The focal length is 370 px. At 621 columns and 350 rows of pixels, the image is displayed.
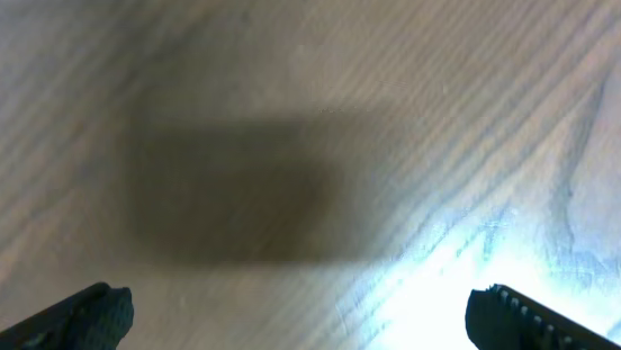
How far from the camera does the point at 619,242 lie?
17.2cm

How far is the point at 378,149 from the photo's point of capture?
184mm

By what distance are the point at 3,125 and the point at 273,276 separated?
178 millimetres

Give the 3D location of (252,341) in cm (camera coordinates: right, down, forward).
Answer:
(-3.0, 8.6, 18.6)

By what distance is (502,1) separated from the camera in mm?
182

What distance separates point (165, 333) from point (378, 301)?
4.44 inches

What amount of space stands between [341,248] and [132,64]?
0.15 m

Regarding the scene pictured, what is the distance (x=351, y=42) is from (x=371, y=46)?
11 mm

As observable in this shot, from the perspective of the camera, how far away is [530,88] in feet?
0.59

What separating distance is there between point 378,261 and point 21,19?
0.24m

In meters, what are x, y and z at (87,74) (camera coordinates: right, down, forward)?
(-0.125, -0.056, 0.201)

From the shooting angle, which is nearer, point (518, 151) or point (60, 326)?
point (60, 326)

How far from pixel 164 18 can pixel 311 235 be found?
14.2 cm

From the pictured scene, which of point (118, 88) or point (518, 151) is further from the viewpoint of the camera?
point (118, 88)

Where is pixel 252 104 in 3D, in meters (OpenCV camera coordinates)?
(-0.030, -0.037, 0.191)

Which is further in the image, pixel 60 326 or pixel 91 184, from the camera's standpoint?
pixel 91 184

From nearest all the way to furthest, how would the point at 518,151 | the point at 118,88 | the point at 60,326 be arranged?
the point at 60,326, the point at 518,151, the point at 118,88

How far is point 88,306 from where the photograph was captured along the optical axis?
77 mm

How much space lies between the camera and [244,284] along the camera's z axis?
7.39 inches

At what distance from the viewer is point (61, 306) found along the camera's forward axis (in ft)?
0.24

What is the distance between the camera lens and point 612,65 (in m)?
0.18

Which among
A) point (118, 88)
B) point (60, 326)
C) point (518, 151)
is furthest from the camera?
point (118, 88)

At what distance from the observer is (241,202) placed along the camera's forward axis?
0.19 meters
